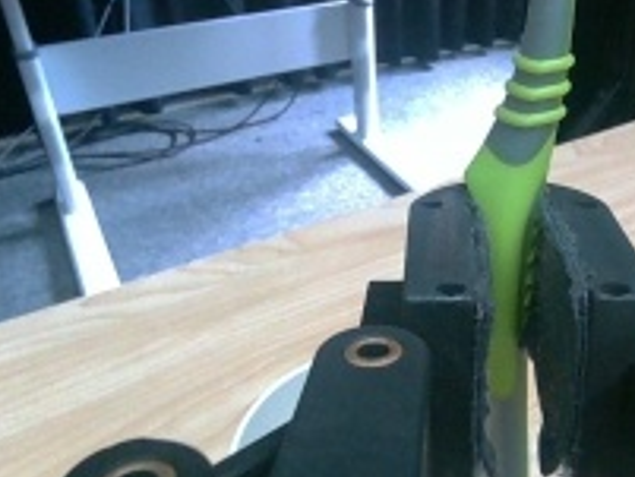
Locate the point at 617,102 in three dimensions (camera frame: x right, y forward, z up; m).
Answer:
(0.705, 1.518, 0.321)

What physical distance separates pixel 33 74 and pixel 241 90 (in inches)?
34.28

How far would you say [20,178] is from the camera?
6.282 feet

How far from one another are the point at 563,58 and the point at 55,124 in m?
1.59

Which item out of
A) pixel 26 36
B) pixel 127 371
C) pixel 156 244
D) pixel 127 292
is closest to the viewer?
pixel 127 371

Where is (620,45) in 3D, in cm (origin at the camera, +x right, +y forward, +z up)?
(68.7, 146.0, 44.0)

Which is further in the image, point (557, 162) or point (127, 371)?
point (557, 162)

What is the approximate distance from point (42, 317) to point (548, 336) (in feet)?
1.19

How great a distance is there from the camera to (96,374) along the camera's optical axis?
361 millimetres

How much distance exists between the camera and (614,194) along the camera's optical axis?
0.46 metres

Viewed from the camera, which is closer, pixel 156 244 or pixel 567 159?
pixel 567 159

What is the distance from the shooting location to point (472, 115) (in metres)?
2.06

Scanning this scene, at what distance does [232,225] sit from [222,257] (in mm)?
1190

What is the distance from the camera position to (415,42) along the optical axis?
2.41m

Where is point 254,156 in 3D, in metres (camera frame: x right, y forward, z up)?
(-0.161, 1.905, 0.222)

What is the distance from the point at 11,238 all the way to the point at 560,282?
1.74 m

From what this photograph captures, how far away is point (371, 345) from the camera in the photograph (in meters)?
0.07

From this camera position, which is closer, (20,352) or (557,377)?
(557,377)

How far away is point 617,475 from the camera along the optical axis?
78mm

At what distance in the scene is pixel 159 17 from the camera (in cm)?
189.8

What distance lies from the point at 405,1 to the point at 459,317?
2414mm

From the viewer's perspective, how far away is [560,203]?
0.10 meters

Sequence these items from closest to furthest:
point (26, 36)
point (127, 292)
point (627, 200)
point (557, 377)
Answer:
point (557, 377) → point (127, 292) → point (627, 200) → point (26, 36)
